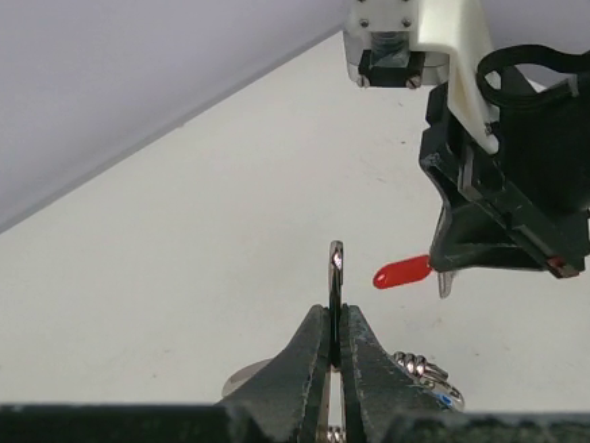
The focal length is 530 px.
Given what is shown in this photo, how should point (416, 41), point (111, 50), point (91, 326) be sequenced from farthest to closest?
point (111, 50)
point (91, 326)
point (416, 41)

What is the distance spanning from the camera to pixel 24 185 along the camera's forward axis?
2.298ft

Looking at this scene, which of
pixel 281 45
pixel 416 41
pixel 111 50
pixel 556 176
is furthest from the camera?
pixel 281 45

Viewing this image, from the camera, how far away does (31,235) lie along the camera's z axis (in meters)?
0.673

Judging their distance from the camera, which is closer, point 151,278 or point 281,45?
point 151,278

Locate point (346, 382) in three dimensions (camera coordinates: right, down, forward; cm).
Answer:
(0.9, 2.7, 8.8)

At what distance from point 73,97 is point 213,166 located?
0.188 m

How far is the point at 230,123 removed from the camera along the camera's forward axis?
2.509 feet

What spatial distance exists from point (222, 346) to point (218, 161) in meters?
0.274

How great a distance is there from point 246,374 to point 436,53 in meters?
0.395

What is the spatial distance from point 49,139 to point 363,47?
1.953 feet

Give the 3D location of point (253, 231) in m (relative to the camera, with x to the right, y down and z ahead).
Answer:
(-0.048, 0.013, 0.631)

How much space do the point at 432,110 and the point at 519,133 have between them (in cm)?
4.1

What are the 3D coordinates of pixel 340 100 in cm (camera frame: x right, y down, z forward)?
(6.7, -17.3, 76.9)

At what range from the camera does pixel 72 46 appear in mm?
654

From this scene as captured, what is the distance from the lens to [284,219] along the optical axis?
637mm

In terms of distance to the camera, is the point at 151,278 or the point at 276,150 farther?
the point at 276,150

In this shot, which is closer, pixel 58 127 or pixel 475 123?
pixel 475 123

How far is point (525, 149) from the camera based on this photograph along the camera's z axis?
0.728ft

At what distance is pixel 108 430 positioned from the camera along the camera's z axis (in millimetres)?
34

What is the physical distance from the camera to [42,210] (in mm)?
700

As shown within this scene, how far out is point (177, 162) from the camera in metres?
0.725

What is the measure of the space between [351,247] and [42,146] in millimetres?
409
